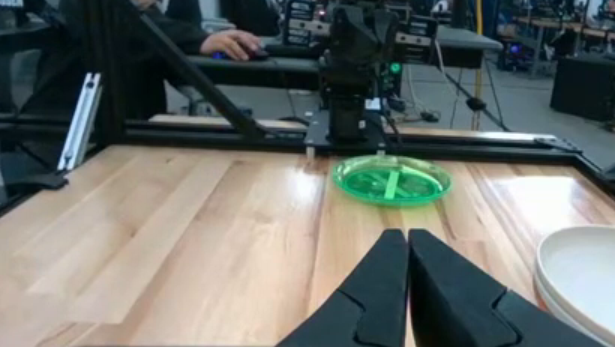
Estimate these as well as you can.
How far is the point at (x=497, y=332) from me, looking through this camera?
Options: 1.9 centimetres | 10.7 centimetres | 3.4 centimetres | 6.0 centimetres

6.0 centimetres

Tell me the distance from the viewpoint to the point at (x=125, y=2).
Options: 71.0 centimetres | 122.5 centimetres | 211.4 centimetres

71.0 centimetres

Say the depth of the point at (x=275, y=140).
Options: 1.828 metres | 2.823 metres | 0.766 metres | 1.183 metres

0.766 metres

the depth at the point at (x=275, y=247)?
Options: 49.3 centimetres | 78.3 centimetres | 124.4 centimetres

49.3 centimetres

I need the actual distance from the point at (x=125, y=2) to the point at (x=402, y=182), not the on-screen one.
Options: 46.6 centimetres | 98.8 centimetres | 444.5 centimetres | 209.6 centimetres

46.6 centimetres

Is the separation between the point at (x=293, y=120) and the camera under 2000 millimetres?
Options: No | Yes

Yes

